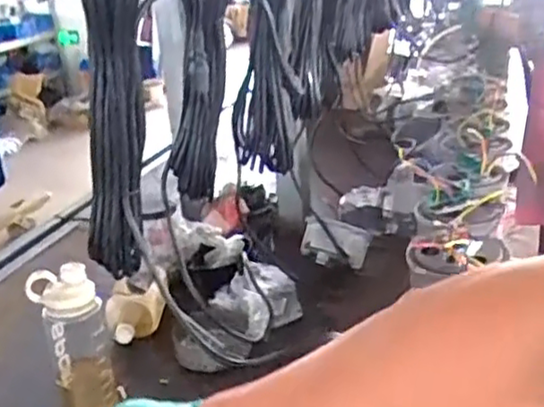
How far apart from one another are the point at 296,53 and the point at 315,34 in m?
0.154

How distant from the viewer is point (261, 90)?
3.863 ft

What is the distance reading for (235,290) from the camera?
1267mm

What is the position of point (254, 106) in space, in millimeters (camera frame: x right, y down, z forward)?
(-30, -168, 1197)

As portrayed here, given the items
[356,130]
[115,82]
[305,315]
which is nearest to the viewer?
[115,82]

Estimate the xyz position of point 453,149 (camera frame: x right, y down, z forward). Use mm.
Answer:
(382, -114, 1475)

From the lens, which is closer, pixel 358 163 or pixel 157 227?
pixel 157 227

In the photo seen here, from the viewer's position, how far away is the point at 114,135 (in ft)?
2.397

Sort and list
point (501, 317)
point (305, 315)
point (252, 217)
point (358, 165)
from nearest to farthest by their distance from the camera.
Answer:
point (501, 317)
point (305, 315)
point (252, 217)
point (358, 165)

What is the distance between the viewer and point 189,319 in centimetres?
124.4

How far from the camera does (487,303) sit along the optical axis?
388mm

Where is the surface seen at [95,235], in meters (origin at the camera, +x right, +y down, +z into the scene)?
(-0.201, 0.036, 0.780)

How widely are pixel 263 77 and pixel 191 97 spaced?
0.908 ft

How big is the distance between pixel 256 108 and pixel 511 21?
45.56 inches

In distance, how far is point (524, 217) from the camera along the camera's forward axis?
7.079ft

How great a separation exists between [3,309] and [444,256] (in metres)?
0.893

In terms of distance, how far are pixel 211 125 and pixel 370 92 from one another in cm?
179.4

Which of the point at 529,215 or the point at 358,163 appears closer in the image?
the point at 358,163

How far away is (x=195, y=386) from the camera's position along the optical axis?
1097 millimetres

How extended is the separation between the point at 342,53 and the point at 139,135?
1.272 metres

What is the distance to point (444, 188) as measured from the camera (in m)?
1.070

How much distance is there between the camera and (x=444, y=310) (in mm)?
395

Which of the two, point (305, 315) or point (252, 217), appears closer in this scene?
point (305, 315)
